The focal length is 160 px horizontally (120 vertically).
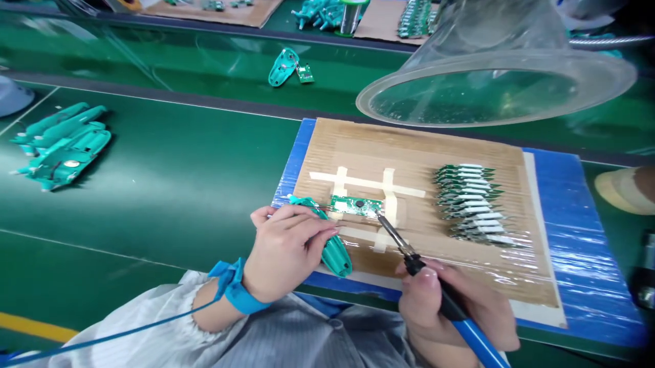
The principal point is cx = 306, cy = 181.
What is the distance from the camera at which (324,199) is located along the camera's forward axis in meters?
0.243

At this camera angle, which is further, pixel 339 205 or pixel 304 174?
pixel 304 174

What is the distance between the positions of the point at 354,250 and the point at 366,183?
0.129 metres

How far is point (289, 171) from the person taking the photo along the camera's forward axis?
0.881 ft

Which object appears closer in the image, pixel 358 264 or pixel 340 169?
pixel 358 264

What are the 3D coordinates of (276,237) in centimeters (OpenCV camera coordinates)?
(-2.6, 6.5, 14.0)

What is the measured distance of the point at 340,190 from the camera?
0.780 ft

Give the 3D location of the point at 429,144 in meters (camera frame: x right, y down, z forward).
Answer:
(0.210, -0.084, 0.271)

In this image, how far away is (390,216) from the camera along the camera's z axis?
8.61 inches

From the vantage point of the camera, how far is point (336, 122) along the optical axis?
292 millimetres

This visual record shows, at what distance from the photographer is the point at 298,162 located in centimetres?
27.6

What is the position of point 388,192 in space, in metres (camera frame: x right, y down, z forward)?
(0.125, 0.022, 0.241)

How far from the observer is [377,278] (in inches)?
8.19

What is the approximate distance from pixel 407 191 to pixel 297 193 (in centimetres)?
16.9

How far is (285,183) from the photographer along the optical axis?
260 millimetres

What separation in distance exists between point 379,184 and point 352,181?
42 mm

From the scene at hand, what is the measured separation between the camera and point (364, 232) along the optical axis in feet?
0.732

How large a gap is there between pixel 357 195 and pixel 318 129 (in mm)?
170

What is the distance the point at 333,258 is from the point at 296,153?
21.5 cm

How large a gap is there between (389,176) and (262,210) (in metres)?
0.206
